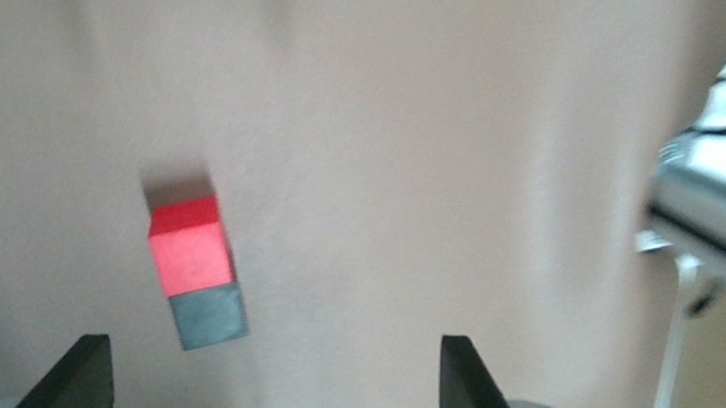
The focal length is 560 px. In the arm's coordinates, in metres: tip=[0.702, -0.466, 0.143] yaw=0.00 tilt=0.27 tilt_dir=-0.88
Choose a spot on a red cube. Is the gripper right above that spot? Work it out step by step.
Red cube: at (189, 245)
Spot straight below the gripper: (242, 200)
Error right in the picture ≈ -0.027 m
Error up in the picture ≈ -0.003 m
Picture right, in the arm's axes = (cos(yaw), sin(yaw)) = (cos(0.00), sin(0.00)) = (1.000, 0.000)
Picture up, in the arm's axes = (-sin(yaw), cos(yaw)) = (0.000, 1.000)
Move = error right × picture right + error up × picture up = -0.027 × (1.000, 0.000) + (-0.003) × (0.000, 1.000) = (-0.027, -0.003) m
New position = tip + move = (0.702, -0.466) + (-0.027, -0.003) = (0.675, -0.469) m
Distance to move = √((-0.027)² + (-0.003)²) = 0.027 m
Lined up (within 0.02 m)? 0.027 ≥ 0.02, so no
